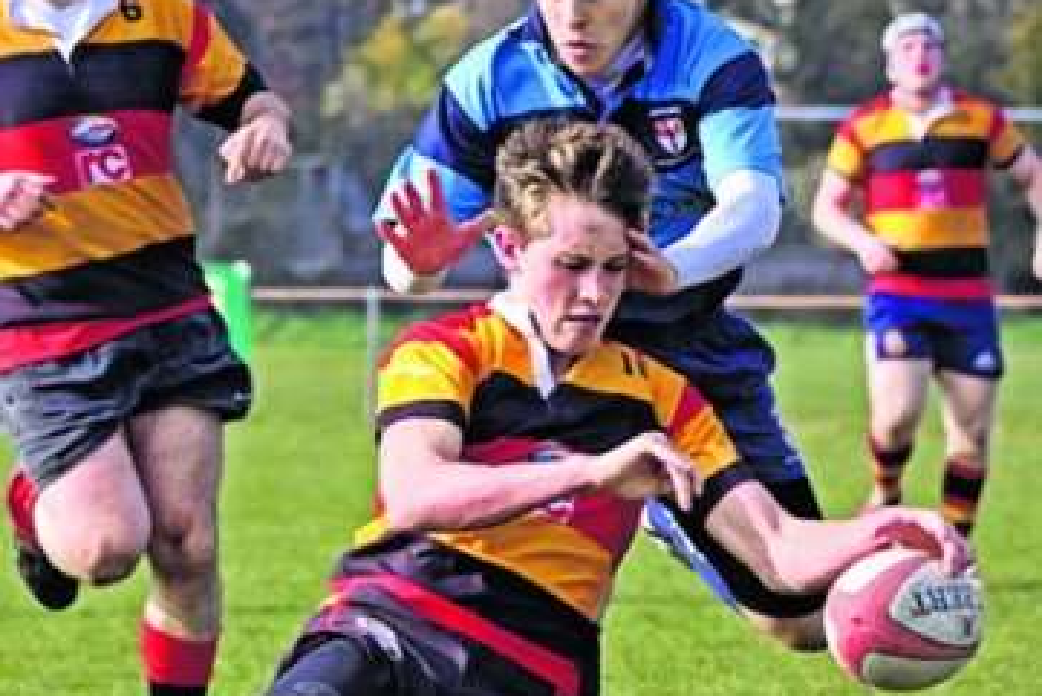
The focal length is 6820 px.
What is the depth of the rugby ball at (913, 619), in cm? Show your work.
Endpoints: (822, 619), (985, 619)
Actual size ~ 27.7 cm
Size in pixels = 985 - 822 = 163 px
Depth = focal length * actual size / size in pixels = 6820 * 27.7 / 163 = 1159.0 cm
